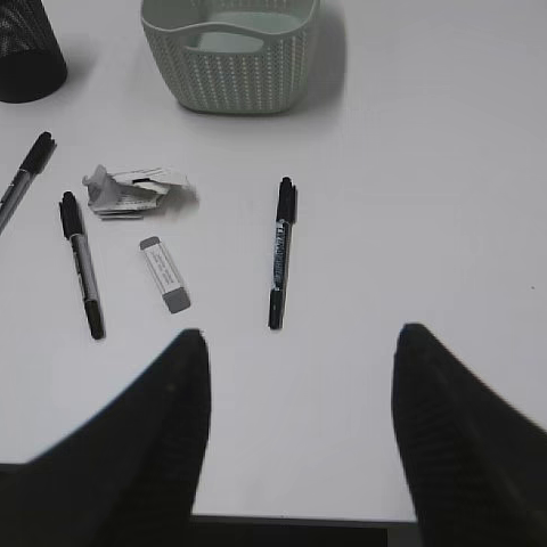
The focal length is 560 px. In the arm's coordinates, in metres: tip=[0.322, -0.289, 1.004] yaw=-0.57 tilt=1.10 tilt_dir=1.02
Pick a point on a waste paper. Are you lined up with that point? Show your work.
Waste paper: at (136, 193)
Going straight down, the gripper lands: below the picture
Offset right in the picture ≈ -0.135 m
Offset up in the picture ≈ 0.260 m
Picture right, in the arm's axes = (cos(yaw), sin(yaw)) = (cos(-0.57), sin(-0.57)) = (0.842, -0.540)
Picture up, in the arm's axes = (-sin(yaw), cos(yaw)) = (0.540, 0.842)
Move = offset right × picture right + offset up × picture up = -0.135 × (0.842, -0.540) + 0.260 × (0.540, 0.842) = (0.027, 0.292) m
Goal = tip + move = (0.322, -0.289) + (0.027, 0.292) = (0.349, 0.003) m
Length of the move = √(0.027² + 0.292²) = 0.293 m
Lined up (within 0.02 m)? 0.293 ≥ 0.02, so no
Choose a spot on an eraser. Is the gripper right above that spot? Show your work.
Eraser: at (166, 276)
Going straight down, the gripper lands: below the picture
Offset right in the picture ≈ -0.099 m
Offset up in the picture ≈ 0.177 m
Picture right, in the arm's axes = (cos(yaw), sin(yaw)) = (cos(-0.57), sin(-0.57)) = (0.842, -0.540)
Picture up, in the arm's axes = (-sin(yaw), cos(yaw)) = (0.540, 0.842)
Move = offset right × picture right + offset up × picture up = -0.099 × (0.842, -0.540) + 0.177 × (0.540, 0.842) = (0.012, 0.202) m
Goal = tip + move = (0.322, -0.289) + (0.012, 0.202) = (0.334, -0.087) m
Length of the move = √(0.012² + 0.202²) = 0.202 m
Lined up (within 0.02 m)? 0.202 ≥ 0.02, so no
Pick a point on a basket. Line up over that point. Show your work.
Basket: at (230, 57)
Going straight down, the gripper lands: below the picture
Offset right in the picture ≈ -0.058 m
Offset up in the picture ≈ 0.352 m
Picture right, in the arm's axes = (cos(yaw), sin(yaw)) = (cos(-0.57), sin(-0.57)) = (0.842, -0.540)
Picture up, in the arm's axes = (-sin(yaw), cos(yaw)) = (0.540, 0.842)
Move = offset right × picture right + offset up × picture up = -0.058 × (0.842, -0.540) + 0.352 × (0.540, 0.842) = (0.141, 0.328) m
Goal = tip + move = (0.322, -0.289) + (0.141, 0.328) = (0.463, 0.039) m
Length of the move = √(0.141² + 0.328²) = 0.357 m
Already lined up (within 0.02 m)? 0.357 ≥ 0.02, so no
